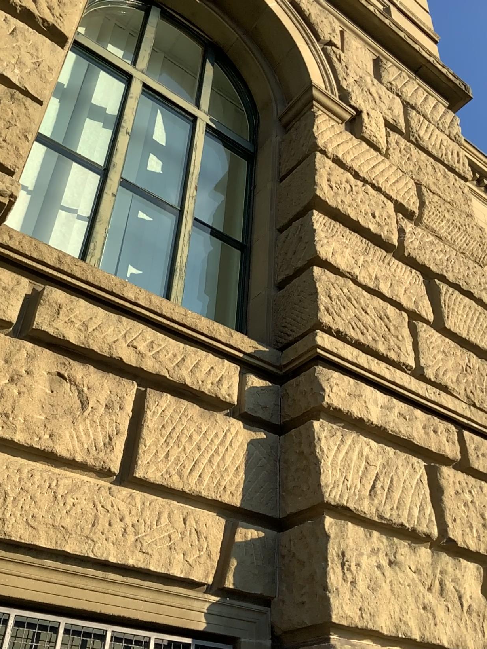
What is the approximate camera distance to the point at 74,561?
2422mm

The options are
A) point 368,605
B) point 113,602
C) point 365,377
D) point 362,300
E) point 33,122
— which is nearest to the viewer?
point 113,602

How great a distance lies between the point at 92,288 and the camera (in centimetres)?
301

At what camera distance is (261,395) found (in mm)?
3374

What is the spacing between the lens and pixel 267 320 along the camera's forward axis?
12.7ft

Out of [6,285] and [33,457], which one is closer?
[33,457]

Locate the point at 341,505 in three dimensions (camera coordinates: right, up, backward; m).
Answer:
(0.46, -0.84, -2.93)

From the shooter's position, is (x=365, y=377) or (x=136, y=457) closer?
(x=136, y=457)

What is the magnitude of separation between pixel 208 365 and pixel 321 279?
37.2 inches

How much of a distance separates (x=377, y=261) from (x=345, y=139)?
1.10 metres

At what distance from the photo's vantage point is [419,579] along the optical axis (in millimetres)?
2945

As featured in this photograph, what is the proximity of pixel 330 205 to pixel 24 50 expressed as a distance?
201cm

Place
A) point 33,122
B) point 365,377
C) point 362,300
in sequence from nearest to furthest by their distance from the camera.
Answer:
point 33,122, point 365,377, point 362,300

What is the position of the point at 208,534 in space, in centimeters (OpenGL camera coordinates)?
(-16, -93, -280)

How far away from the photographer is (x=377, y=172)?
4.83 m

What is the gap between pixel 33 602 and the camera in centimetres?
233

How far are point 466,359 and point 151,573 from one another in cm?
263

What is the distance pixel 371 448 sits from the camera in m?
3.27

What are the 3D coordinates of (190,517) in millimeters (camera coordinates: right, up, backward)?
(-234, -848, -2782)

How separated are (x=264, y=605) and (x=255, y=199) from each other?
9.34ft

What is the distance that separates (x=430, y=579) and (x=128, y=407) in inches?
65.1

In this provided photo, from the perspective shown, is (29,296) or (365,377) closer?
(29,296)

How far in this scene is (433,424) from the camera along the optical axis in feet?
12.0
